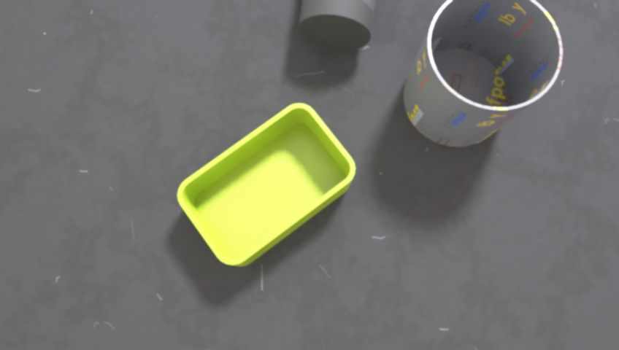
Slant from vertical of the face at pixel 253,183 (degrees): 90
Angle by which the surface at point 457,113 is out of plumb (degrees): 0
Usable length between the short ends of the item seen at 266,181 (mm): 95
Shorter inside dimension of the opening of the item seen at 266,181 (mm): 56
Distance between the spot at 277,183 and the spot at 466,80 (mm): 150
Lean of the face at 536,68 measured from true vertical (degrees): 0
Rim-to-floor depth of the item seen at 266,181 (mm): 33
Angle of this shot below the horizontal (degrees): 78
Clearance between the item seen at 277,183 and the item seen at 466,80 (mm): 56
